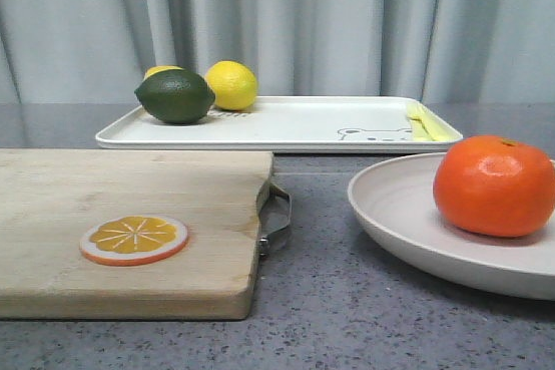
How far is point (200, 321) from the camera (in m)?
0.231
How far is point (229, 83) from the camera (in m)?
0.645
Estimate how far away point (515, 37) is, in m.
0.776
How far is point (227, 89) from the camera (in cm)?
64.6
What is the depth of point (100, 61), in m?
0.725
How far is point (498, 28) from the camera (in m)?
0.786
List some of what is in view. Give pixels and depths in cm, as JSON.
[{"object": "orange mandarin", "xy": [488, 185], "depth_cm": 28.0}, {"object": "grey curtain", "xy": [30, 48], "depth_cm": 73.8}, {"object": "green lime", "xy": [173, 96], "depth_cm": 57.3}]
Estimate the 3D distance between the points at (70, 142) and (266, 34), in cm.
35.8
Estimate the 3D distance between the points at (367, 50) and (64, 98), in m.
0.467
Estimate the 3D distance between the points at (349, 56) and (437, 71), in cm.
13.6
